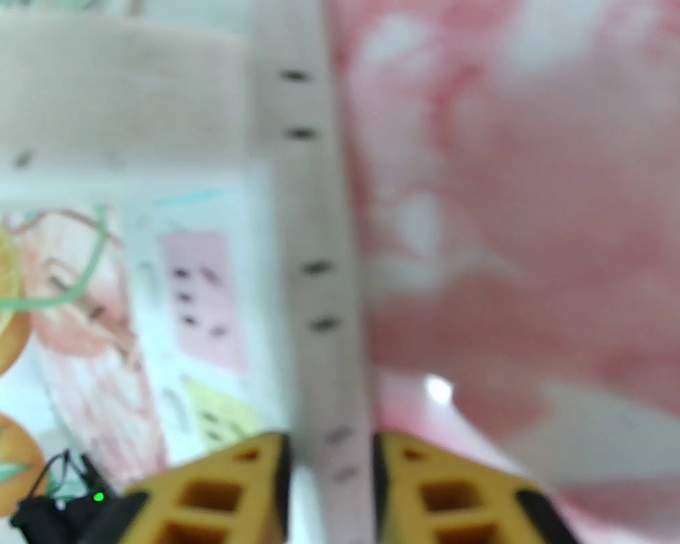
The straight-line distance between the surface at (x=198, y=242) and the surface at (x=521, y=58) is 8.1 centimeters.
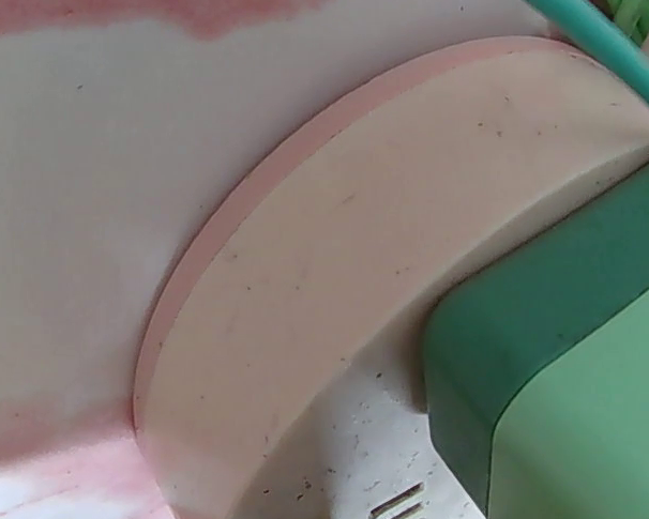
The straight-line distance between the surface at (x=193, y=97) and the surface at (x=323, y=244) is 2.0 centimeters.
